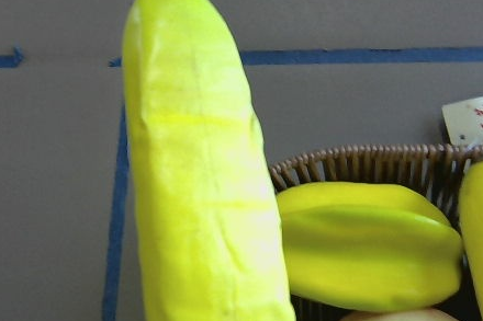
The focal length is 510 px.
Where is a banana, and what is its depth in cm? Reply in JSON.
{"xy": [218, 311], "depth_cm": 11.0}
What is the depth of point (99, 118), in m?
0.364
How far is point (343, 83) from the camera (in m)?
0.333
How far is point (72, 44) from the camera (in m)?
0.382
